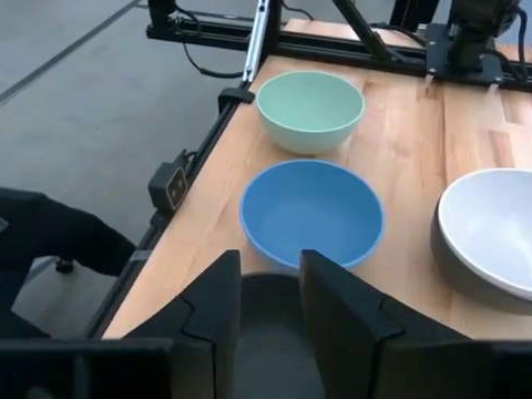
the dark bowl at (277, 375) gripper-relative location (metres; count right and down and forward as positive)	[0.020, 0.188, 0.137]
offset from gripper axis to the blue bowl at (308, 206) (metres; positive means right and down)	[0.072, 0.107]
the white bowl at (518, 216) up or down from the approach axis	down
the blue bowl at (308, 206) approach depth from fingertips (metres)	0.321
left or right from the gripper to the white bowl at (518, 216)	right
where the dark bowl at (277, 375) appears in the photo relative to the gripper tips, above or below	below
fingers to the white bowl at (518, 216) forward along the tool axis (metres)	0.265
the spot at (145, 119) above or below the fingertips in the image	above
